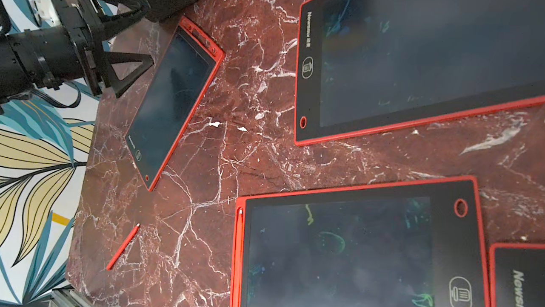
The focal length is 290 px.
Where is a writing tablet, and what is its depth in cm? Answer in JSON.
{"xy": [170, 106], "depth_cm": 43.5}
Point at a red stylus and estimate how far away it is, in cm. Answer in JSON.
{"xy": [124, 246], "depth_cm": 47.0}
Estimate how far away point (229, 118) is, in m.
0.354
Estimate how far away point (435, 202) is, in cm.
20.2
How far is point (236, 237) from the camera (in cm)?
31.4
